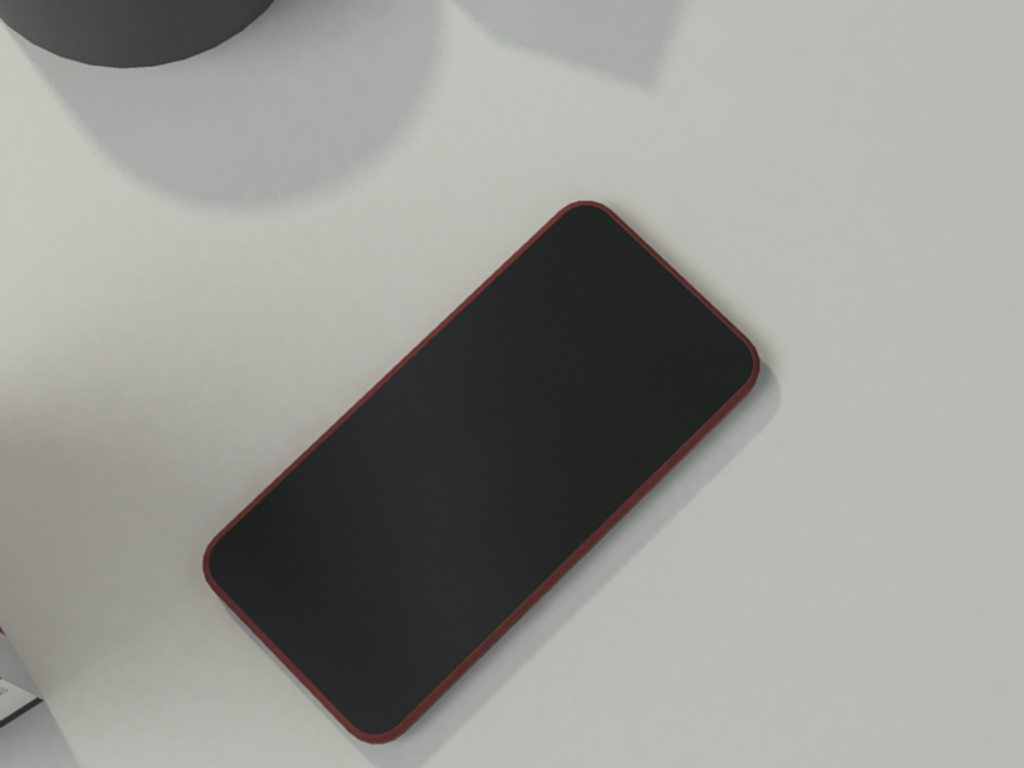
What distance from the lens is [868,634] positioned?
1.948ft

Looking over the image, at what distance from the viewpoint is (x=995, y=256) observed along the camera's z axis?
620mm

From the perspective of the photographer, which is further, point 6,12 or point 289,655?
point 6,12

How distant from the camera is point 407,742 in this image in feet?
1.932

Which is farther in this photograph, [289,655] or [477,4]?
[477,4]

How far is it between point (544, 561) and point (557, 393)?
4.7 centimetres

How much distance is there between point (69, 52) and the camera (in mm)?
635

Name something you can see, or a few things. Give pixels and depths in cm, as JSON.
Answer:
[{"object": "phone", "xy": [480, 470], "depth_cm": 59.9}]

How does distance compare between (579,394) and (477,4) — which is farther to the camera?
(477,4)

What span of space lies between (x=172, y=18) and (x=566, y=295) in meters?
0.136

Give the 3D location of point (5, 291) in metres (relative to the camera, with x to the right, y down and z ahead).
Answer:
(-0.145, -0.026, 0.624)

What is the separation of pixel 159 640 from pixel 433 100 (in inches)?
6.86

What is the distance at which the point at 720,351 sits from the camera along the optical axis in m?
0.606

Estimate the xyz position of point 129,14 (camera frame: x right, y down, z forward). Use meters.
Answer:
(-0.106, -0.103, 0.605)

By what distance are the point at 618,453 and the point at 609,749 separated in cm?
8.0

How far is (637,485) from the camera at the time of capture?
0.597 meters

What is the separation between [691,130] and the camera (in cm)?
63.2

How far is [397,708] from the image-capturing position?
0.583 meters
